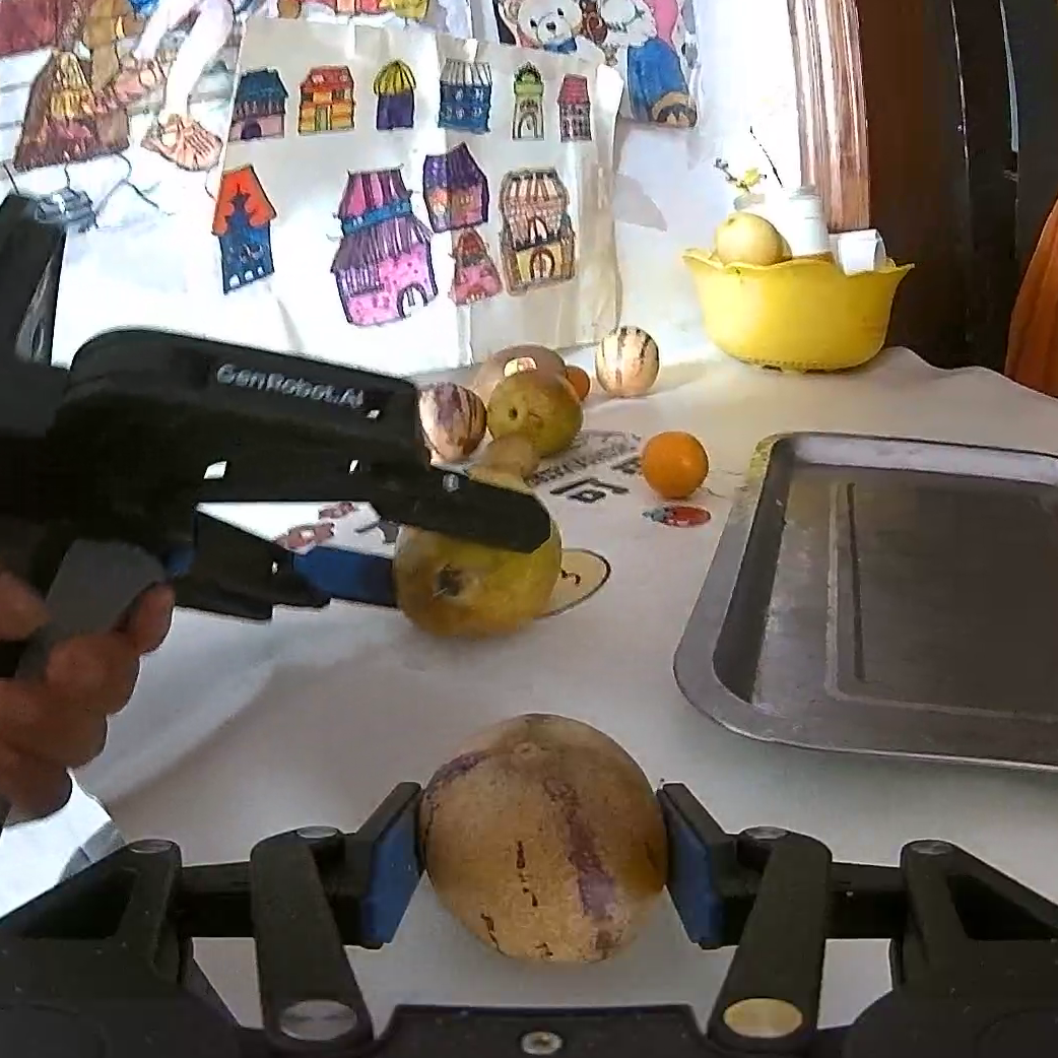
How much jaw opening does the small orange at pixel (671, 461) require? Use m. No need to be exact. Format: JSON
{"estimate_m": 0.03}
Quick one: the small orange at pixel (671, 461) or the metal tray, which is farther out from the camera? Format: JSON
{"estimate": "small orange"}
